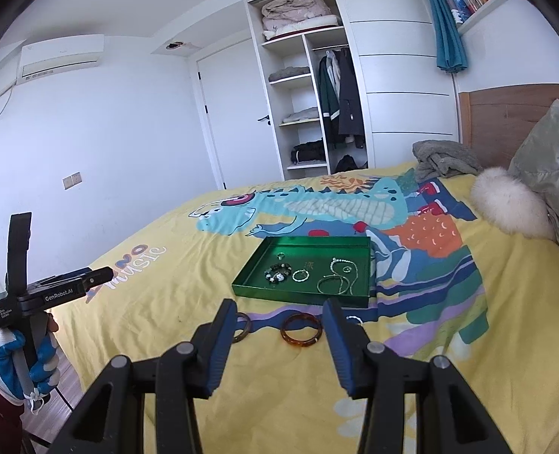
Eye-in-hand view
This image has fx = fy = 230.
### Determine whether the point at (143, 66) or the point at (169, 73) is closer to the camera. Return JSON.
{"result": "point at (143, 66)"}

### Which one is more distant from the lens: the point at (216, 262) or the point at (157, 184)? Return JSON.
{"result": "point at (157, 184)"}

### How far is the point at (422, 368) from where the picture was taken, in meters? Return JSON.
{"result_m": 0.060}

